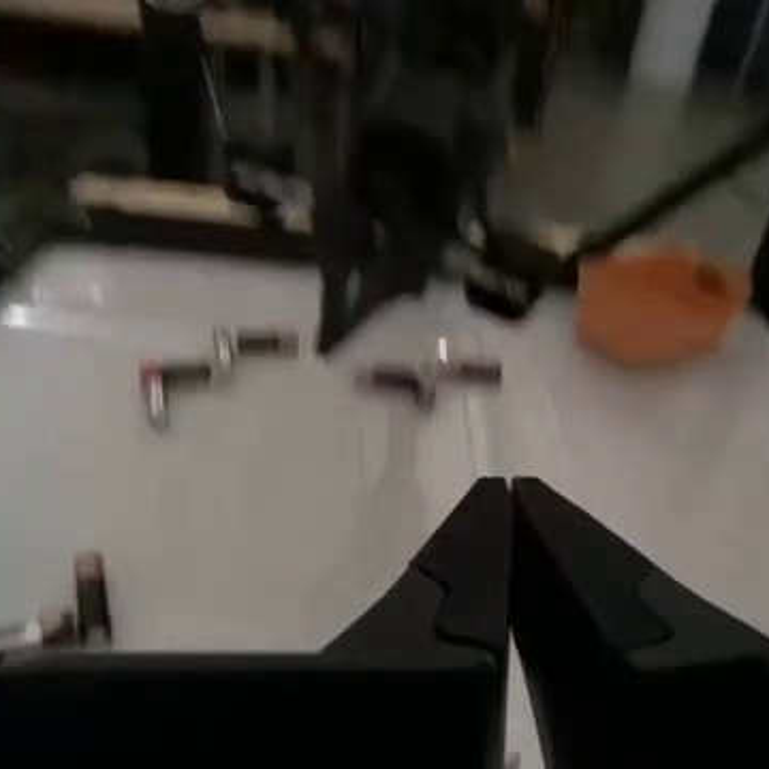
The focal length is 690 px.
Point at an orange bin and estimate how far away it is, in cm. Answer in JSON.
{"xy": [676, 287], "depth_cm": 68.9}
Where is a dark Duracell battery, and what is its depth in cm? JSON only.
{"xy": [90, 586], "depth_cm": 33.2}
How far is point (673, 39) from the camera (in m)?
4.68
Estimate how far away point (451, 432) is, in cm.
49.5
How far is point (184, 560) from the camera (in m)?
0.37
